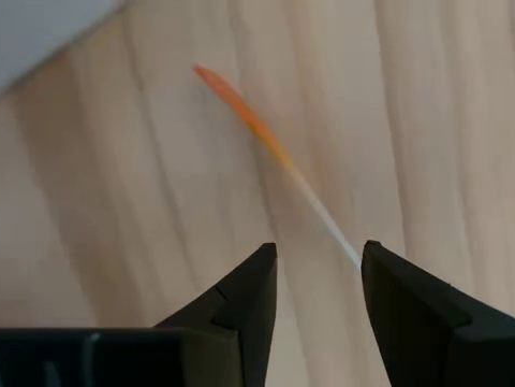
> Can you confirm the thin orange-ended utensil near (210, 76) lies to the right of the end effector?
no
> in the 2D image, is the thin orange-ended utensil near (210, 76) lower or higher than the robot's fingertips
higher
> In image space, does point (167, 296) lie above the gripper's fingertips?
no
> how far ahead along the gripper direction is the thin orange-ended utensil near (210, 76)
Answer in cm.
about 4.9 cm
